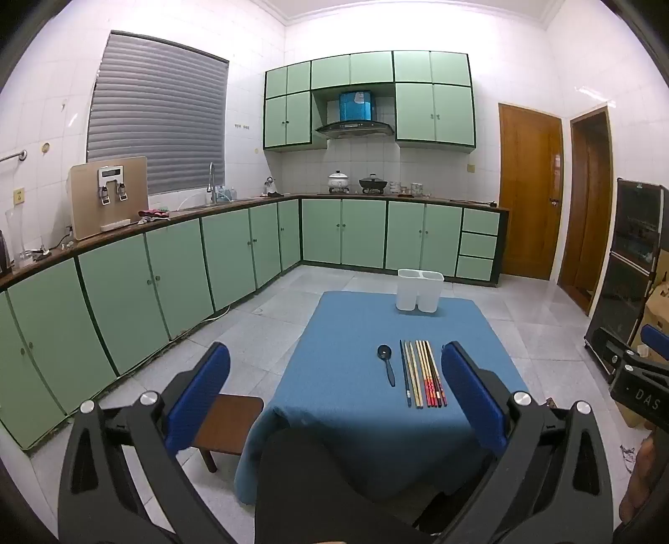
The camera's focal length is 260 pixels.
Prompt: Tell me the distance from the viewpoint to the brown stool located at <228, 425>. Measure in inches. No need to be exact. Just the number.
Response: 26

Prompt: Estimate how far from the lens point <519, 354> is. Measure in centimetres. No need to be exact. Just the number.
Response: 127

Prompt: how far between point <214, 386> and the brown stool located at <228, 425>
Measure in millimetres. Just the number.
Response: 767

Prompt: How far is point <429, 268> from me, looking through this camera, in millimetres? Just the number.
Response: 2466

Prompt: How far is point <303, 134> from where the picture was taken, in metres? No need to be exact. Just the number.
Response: 2.54

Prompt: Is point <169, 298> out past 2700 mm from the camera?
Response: nope

